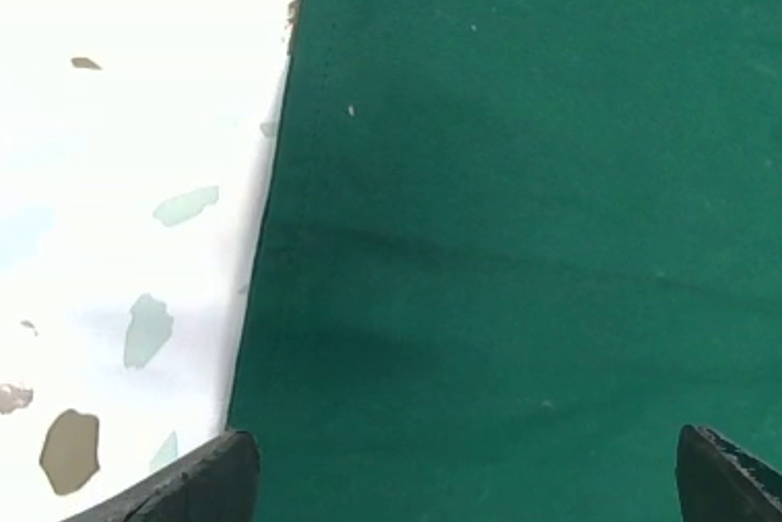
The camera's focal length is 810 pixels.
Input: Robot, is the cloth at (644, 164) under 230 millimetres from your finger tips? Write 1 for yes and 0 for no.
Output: 1
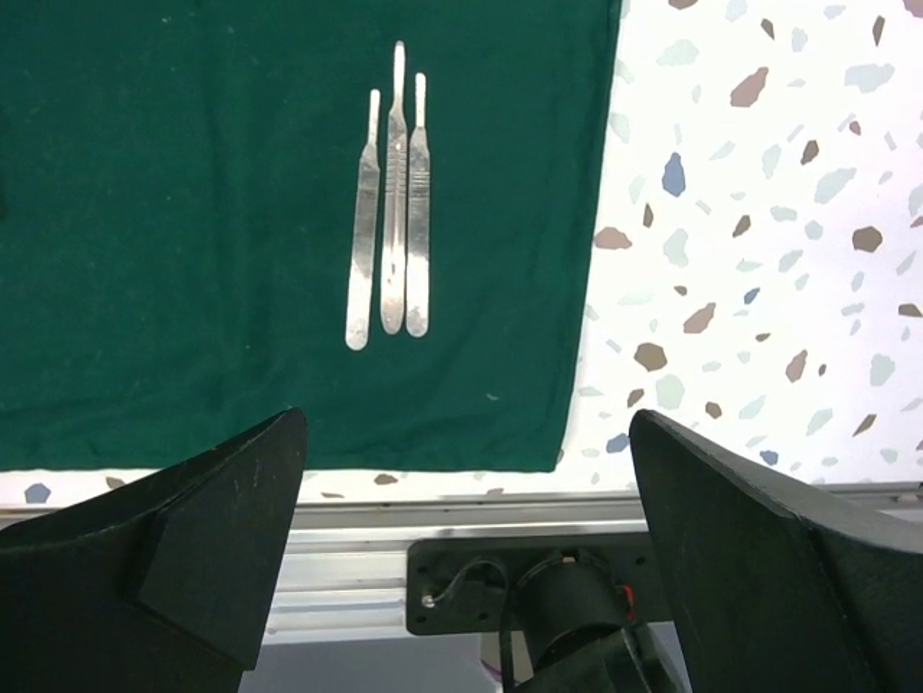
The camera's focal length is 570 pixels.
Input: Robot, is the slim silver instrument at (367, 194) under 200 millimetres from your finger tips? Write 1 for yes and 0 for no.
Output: 1
